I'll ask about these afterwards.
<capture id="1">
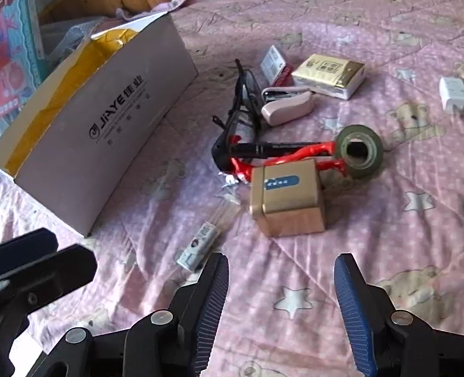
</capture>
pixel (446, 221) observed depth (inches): 8
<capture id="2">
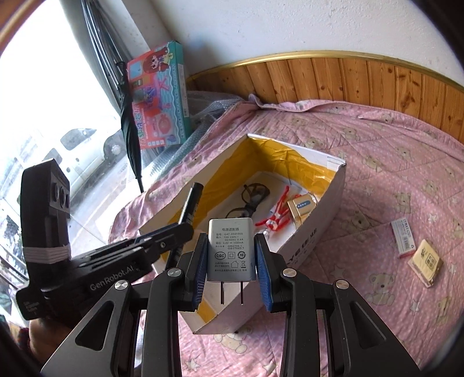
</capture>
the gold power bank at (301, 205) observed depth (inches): 12
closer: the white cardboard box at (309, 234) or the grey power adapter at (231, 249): grey power adapter
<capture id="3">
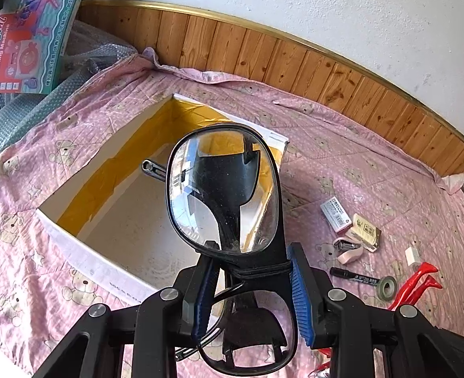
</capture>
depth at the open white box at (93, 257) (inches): 8
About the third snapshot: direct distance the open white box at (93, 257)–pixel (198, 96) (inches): 21
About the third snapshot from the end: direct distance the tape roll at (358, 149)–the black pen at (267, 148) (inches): 4
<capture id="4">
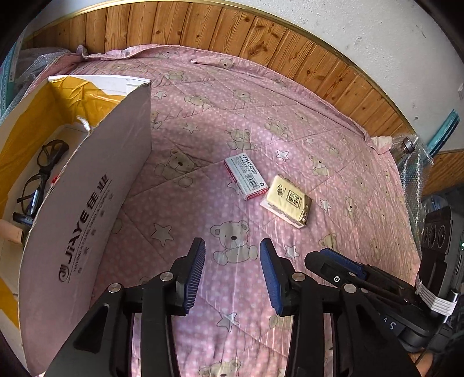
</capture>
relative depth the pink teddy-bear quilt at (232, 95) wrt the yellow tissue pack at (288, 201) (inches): 5
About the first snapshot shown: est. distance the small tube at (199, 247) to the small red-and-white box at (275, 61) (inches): 10
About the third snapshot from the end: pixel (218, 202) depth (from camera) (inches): 16
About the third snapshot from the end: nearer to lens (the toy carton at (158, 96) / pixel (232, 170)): pixel (232, 170)
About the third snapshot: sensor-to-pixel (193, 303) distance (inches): 3
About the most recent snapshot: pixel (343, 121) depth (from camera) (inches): 21
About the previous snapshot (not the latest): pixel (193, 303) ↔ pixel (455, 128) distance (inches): 40
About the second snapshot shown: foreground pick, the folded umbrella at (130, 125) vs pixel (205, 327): pixel (205, 327)
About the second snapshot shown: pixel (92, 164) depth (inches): 114
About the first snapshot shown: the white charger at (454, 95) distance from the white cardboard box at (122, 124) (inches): 16
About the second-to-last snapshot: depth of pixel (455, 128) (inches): 23
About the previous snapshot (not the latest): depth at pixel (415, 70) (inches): 21
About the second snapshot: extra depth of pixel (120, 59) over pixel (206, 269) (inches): 23
